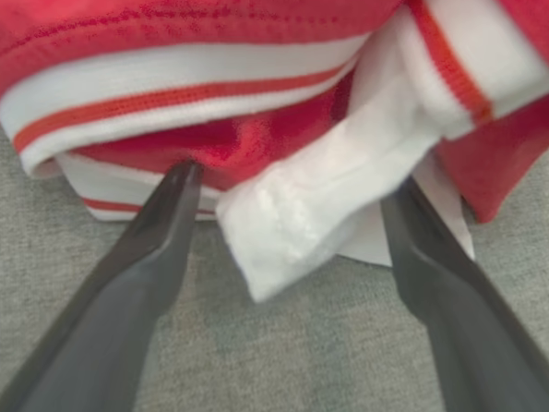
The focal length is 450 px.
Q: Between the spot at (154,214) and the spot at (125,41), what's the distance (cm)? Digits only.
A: 3.3
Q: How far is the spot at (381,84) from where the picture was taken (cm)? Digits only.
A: 8.1
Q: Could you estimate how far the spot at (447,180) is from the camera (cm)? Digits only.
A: 15.6
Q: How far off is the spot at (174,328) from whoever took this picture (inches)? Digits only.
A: 4.8
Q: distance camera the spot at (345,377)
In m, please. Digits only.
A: 0.131
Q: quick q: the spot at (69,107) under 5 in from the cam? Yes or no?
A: yes
